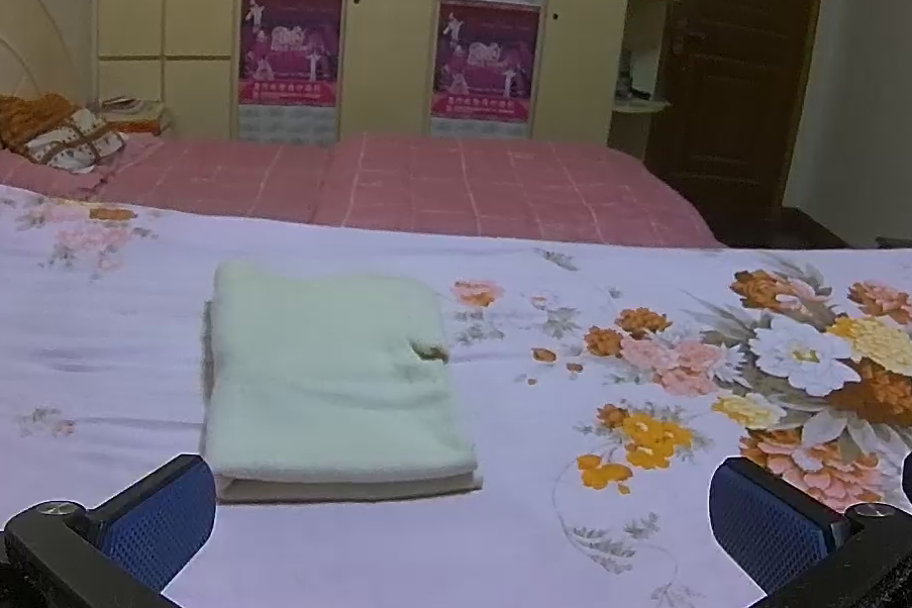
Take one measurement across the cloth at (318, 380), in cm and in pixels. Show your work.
Physical size ~ 17.5 cm
Endpoints: (212, 380), (449, 380)
Size in pixels = 449 - 212 = 237 px
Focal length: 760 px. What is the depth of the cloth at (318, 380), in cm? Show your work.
Distance from the camera = focal length * physical size / size in pixels = 760 * 17.5 / 237 = 56.1 cm
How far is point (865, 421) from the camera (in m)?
0.59
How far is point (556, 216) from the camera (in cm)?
182.9
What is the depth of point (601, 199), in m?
2.00
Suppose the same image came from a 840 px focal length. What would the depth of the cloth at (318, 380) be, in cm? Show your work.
Distance from the camera = focal length * physical size / size in pixels = 840 * 17.5 / 237 = 62.0 cm
